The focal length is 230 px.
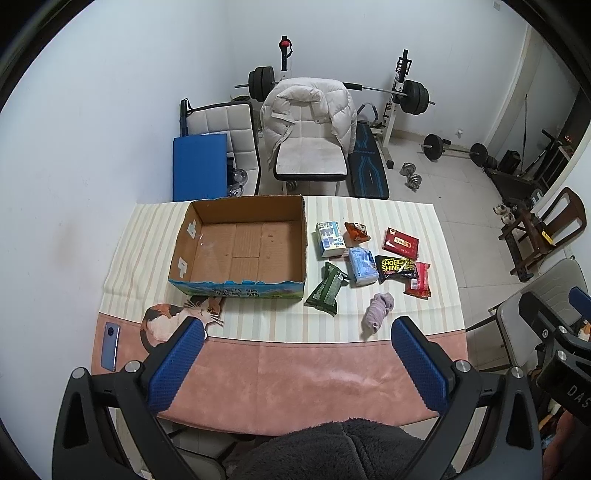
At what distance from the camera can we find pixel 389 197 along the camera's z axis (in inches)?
64.97

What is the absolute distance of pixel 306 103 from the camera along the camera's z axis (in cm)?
117.8

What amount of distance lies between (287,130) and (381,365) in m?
1.351

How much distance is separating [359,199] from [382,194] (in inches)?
37.44

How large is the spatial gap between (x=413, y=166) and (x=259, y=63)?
1629mm

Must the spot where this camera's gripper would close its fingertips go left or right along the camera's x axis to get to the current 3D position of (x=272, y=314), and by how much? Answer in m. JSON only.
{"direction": "left", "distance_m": 0.053}

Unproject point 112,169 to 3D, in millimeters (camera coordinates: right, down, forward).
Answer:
(-635, -279, 565)

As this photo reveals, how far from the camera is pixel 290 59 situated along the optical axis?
1400 millimetres

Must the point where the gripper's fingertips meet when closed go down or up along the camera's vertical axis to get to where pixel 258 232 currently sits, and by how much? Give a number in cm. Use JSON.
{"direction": "up", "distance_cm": 8.5}

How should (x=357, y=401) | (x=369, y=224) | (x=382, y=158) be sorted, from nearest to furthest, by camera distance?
1. (x=357, y=401)
2. (x=369, y=224)
3. (x=382, y=158)

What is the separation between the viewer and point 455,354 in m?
0.457

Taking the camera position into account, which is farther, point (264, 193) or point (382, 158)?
point (382, 158)

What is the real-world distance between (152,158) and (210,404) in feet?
3.133

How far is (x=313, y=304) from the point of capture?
1.774 ft

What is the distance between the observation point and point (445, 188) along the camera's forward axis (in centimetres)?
173.1

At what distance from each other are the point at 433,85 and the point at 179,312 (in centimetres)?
257.7

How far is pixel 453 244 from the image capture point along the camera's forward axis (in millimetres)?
1434

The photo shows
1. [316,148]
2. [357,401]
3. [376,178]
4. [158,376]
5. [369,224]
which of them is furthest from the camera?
[376,178]

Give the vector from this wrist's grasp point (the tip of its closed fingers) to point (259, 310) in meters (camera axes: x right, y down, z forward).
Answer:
(-0.085, 0.116, 0.416)

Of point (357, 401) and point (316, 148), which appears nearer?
point (357, 401)

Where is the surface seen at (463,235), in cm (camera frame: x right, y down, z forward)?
(138.1, -11.7, 147.9)

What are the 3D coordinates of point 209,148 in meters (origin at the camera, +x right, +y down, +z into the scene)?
(-0.420, -0.501, 0.998)

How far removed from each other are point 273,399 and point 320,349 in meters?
0.165

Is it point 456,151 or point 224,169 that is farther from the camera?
point 456,151

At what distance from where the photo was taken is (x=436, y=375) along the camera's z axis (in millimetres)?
65

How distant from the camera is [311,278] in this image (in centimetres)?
59.0

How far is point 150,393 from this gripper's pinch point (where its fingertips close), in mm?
91
